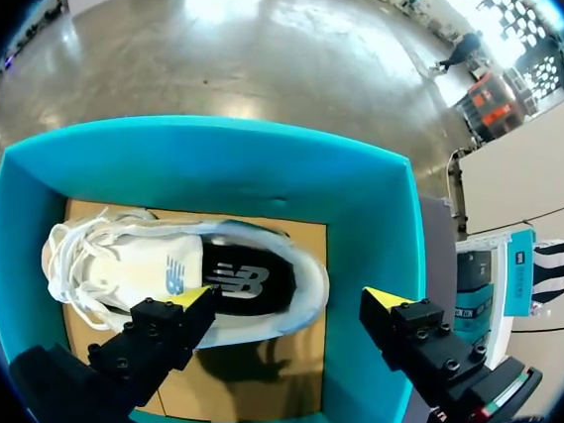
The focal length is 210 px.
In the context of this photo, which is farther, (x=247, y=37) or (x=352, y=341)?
(x=247, y=37)

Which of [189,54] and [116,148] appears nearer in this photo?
[116,148]

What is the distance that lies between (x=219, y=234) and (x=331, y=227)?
13.7 cm

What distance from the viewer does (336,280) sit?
0.211 metres

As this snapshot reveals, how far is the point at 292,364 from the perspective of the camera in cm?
19.6

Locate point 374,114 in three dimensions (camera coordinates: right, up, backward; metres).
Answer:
(0.771, 0.826, -1.503)

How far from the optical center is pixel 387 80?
175.5cm

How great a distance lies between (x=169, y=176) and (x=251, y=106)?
1255 millimetres

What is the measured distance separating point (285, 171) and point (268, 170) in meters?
0.012

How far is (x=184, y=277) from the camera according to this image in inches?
4.58

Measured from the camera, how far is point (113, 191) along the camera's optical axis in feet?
0.509

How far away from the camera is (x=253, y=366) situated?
0.185 m

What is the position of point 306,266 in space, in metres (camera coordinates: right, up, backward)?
(0.013, -0.030, -0.109)

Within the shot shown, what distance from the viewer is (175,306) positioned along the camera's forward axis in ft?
0.252

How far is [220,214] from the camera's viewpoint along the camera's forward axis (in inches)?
8.50

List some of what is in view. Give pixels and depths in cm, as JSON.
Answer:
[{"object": "shoe", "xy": [157, 279], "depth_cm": 11.3}, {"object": "box wall", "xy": [398, 259], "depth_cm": 12.7}]

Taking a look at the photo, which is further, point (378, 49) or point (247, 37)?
point (378, 49)

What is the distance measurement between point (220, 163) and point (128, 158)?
0.225 ft
